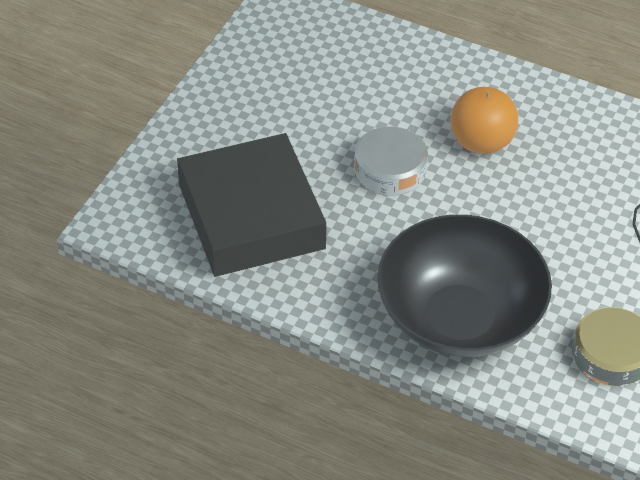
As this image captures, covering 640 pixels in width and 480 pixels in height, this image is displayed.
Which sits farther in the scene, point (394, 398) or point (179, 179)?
point (394, 398)

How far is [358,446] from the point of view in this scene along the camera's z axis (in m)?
2.539

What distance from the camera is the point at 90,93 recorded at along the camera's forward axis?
3026 mm

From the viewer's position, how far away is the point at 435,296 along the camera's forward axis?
5.942 ft

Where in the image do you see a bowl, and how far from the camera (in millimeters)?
(464, 284), 1822 millimeters

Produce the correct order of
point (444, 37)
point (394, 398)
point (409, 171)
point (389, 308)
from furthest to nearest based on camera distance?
point (394, 398)
point (444, 37)
point (409, 171)
point (389, 308)

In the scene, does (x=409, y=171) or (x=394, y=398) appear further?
(x=394, y=398)

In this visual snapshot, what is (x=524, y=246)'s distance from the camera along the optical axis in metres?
1.796

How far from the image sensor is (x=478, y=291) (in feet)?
5.959

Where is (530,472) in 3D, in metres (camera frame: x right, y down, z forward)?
(0.321, 0.354, 2.513)

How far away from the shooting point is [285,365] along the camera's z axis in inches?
103.79

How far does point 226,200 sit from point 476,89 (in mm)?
328

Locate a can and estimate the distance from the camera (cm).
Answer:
(608, 346), 173.2 cm

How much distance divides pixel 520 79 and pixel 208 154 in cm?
41.8

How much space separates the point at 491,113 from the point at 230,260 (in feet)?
1.155

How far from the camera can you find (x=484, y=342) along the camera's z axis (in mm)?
1769

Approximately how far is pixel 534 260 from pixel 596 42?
4.702ft

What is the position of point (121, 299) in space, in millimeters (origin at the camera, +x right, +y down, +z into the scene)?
(-327, 98, 2718)

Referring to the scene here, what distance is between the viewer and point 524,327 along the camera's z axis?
1755 mm
